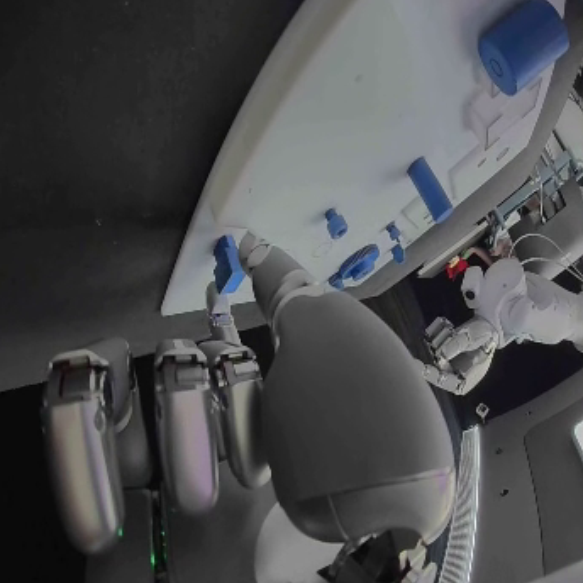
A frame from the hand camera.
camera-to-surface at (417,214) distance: 252 mm
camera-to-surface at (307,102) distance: 76 mm
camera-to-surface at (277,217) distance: 129 mm
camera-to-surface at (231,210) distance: 106 mm
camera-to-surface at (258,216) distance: 120 mm
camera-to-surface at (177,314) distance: 207 mm
